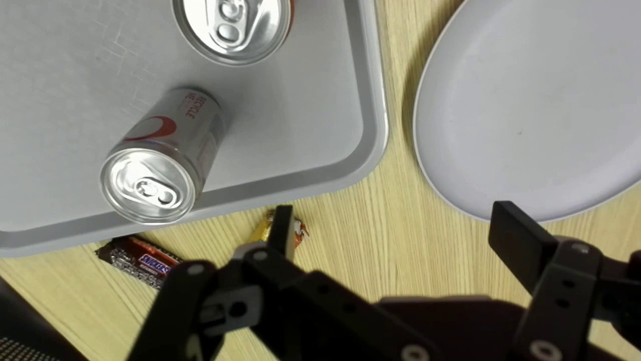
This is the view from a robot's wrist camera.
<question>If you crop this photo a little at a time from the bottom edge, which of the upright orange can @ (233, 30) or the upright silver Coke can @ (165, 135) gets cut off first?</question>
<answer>the upright silver Coke can</answer>
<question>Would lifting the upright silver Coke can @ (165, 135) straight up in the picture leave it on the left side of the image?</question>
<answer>yes</answer>
